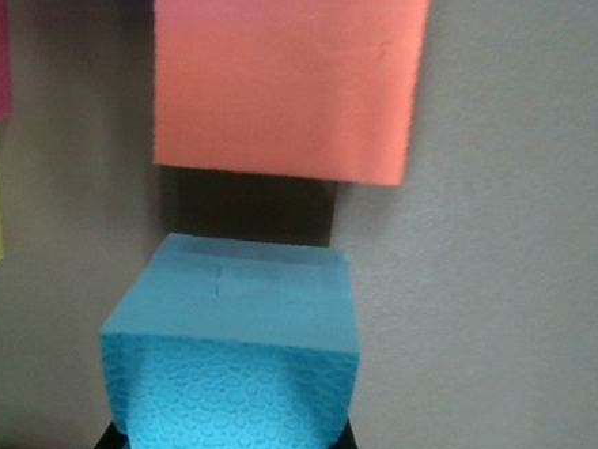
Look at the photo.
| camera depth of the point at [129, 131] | 0.186 metres |
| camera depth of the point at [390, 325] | 0.208 metres |
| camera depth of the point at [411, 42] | 0.117 metres |
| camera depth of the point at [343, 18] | 0.116 metres |
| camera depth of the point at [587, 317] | 0.202 metres |
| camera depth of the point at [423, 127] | 0.181 metres |
